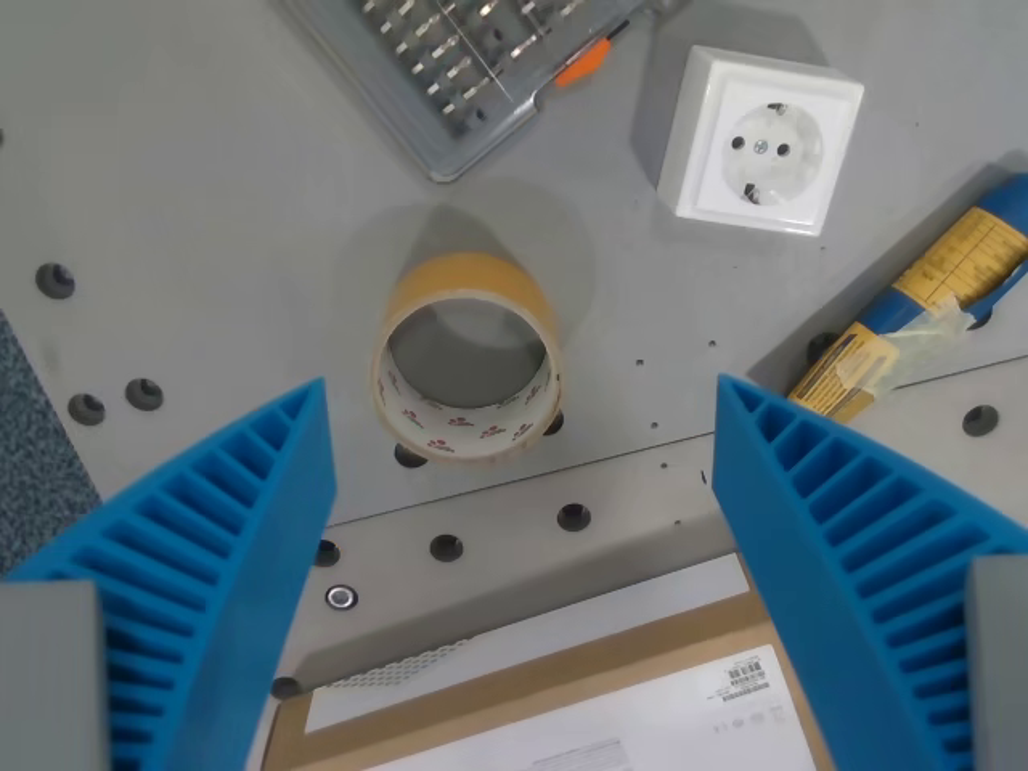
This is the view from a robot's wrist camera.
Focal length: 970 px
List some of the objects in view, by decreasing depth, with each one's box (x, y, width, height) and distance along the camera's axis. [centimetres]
- cardboard box: [263, 589, 571, 182]; 48.7 cm
- yellow tape roll: [371, 254, 193, 207]; 45.4 cm
- blue and yellow tube: [789, 173, 239, 249]; 42.8 cm
- gray drill bit case: [283, 0, 359, 183]; 40.1 cm
- white power socket: [659, 47, 205, 189]; 39.8 cm

